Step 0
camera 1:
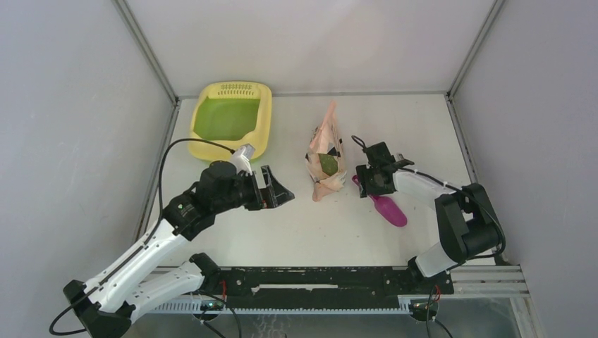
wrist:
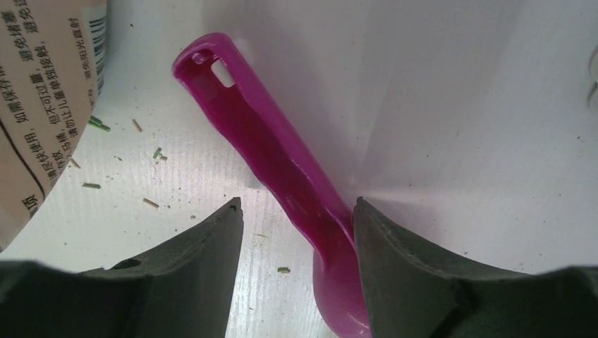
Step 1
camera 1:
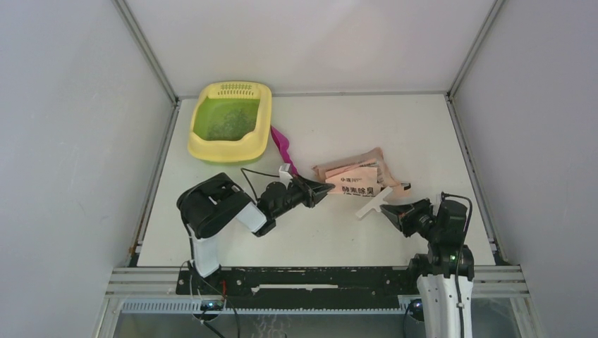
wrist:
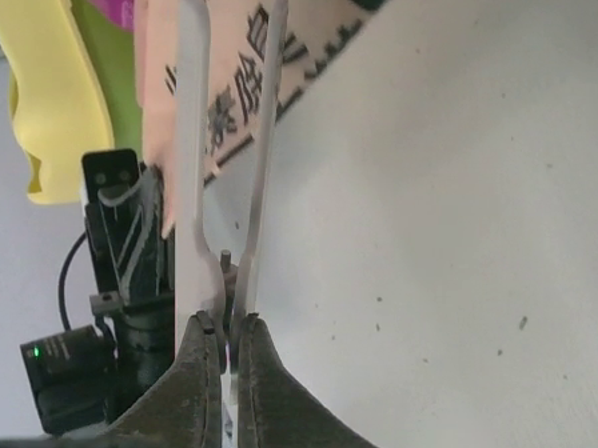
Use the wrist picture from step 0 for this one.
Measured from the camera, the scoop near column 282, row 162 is 5.4 in away.
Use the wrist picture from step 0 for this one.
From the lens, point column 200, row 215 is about 6.7 in away.
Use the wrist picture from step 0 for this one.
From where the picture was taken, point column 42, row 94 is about 3.9 in away.
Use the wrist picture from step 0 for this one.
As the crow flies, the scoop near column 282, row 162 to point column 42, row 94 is 3.5 in.
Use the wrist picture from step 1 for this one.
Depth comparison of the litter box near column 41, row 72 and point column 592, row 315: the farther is the litter box near column 41, row 72.
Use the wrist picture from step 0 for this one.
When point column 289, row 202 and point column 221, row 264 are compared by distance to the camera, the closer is point column 221, row 264.
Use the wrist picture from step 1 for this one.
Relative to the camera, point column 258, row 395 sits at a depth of 3.6 in.
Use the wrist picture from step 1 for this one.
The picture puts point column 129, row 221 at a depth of 13.6 in.
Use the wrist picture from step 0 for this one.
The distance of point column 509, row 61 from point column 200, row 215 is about 6.7 in.
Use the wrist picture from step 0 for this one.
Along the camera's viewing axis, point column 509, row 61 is 5.1 in out.
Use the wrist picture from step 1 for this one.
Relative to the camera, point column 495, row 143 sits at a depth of 9.6 in.
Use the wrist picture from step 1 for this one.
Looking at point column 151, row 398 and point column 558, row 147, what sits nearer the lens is point column 151, row 398.
